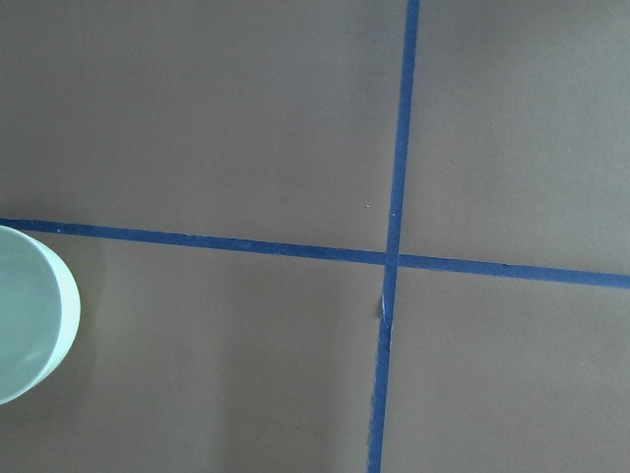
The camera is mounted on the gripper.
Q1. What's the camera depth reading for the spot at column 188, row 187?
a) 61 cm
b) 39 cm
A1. b)

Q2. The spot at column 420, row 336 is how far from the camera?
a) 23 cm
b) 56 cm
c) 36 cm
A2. c)

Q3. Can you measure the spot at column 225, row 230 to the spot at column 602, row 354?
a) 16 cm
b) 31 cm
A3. b)

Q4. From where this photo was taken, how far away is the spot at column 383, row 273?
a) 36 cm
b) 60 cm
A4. a)

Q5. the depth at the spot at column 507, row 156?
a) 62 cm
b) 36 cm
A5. b)

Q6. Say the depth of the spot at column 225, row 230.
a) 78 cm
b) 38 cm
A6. b)

